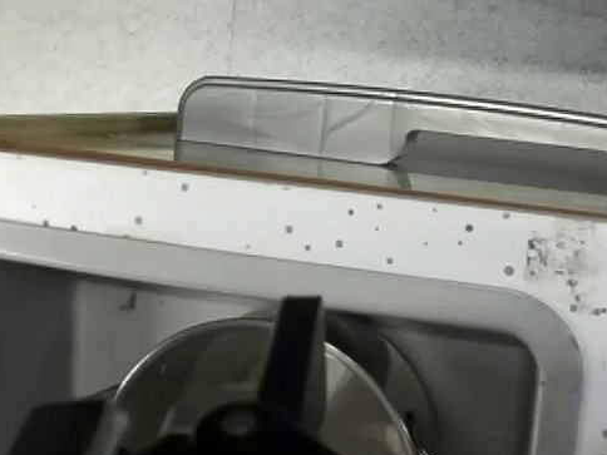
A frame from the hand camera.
Q1. depth of the pot at (192, 384)
Reply in plain English.
A1. 37.1 cm from the camera.

Q2. Depth of the point at (218, 3) from the viewer? Reply in plain English.
A2. 94.8 cm.

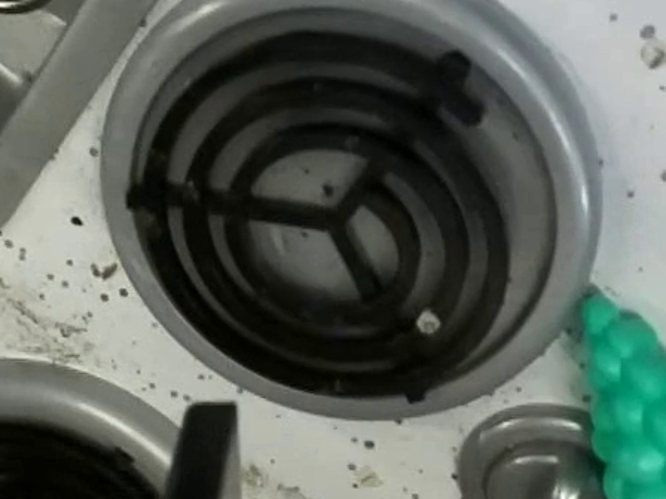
Q3. depth of the point at (559, 260)
Reply in plain English.
A3. 27.8 cm from the camera.

Q4. Depth of the point at (85, 262) from the viewer? Reply in plain English.
A4. 32.7 cm.

